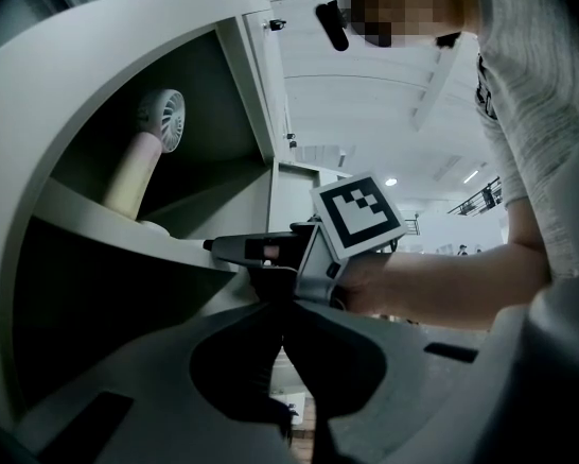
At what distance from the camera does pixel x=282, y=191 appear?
31.4 cm.
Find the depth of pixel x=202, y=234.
29.8 cm.
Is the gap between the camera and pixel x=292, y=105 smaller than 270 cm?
Yes.
